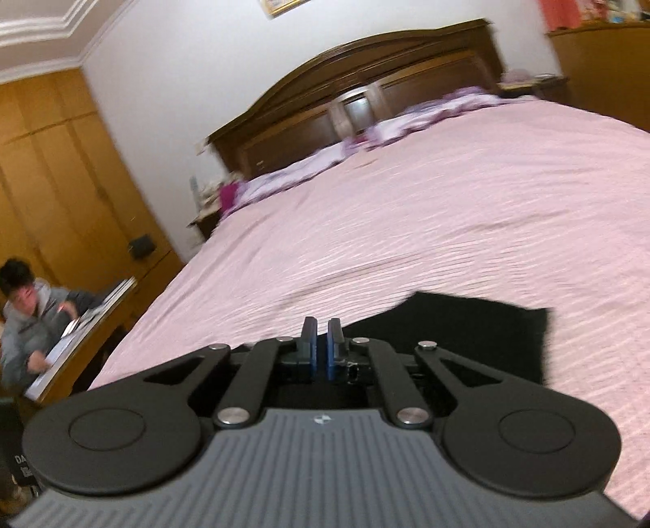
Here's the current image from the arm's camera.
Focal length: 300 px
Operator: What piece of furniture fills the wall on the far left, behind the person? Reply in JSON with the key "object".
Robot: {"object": "wooden wardrobe"}
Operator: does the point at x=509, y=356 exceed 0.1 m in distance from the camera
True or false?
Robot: True.
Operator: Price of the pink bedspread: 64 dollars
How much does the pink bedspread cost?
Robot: 64 dollars
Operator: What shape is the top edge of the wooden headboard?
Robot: A gentle arch
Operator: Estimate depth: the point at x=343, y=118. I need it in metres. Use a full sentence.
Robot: The point at x=343, y=118 sits 1.83 m from the camera.
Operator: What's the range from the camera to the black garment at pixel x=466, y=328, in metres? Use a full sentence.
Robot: The camera's distance to the black garment at pixel x=466, y=328 comes out to 0.28 m.
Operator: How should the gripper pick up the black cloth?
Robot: Pinch a raised fold of the cloth gently and lift it slowly so it doesn't drag the bedspread along.
